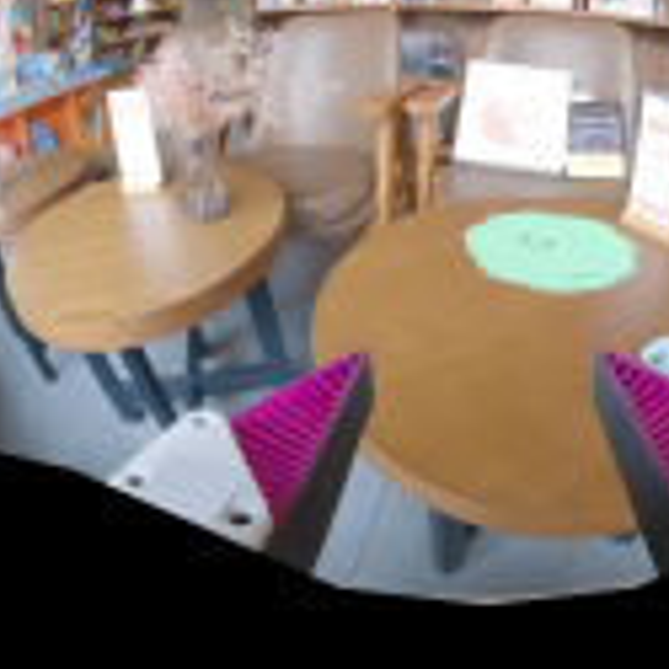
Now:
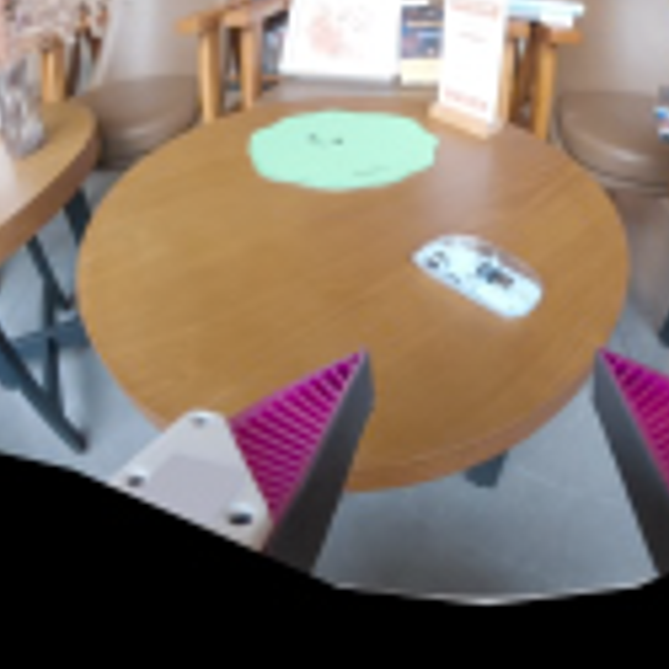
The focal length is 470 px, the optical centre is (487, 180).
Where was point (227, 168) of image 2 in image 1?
[452, 263]
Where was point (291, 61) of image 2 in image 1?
[464, 148]
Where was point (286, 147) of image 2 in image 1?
[502, 246]
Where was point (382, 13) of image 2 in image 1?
[550, 107]
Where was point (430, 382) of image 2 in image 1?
hidden
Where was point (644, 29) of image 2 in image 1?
out of view
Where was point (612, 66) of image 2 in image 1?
out of view
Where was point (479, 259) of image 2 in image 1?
out of view
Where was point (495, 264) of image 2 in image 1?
out of view
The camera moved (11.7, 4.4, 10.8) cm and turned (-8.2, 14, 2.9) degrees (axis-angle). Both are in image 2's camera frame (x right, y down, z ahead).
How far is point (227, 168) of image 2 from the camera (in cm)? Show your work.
In image 1: (452, 263)
Lens distortion: too large to triangulate
Estimated depth: about 50.9 cm
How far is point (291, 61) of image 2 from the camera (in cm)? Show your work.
In image 1: (464, 148)
Lens distortion: too large to triangulate
Estimated depth: about 108.9 cm
